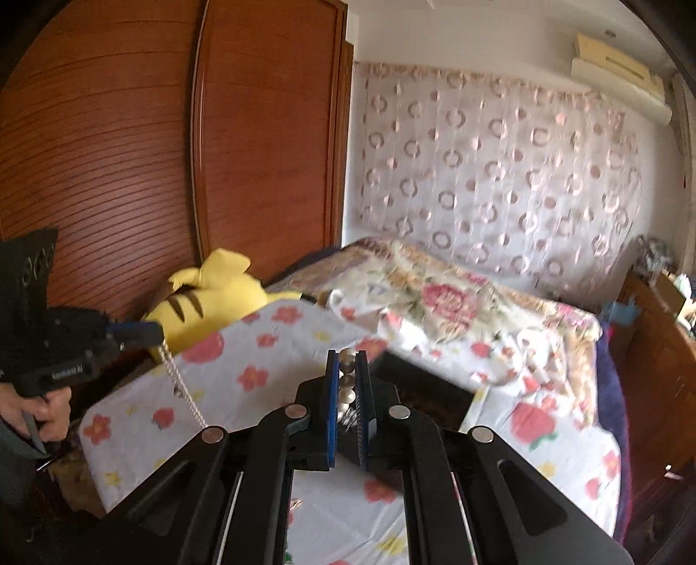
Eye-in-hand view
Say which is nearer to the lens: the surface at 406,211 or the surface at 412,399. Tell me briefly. The surface at 412,399 is closest.
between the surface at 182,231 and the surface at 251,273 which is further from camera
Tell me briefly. The more distant is the surface at 251,273.
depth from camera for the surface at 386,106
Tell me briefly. I'd estimate 1751 millimeters.
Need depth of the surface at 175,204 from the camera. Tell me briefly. Maybe 697 millimeters.
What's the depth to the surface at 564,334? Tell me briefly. I'd say 852 millimeters.
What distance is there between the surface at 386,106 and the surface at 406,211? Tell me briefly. That's roughly 903 millimeters.
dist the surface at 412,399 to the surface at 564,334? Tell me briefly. That's roughly 1005 millimeters.
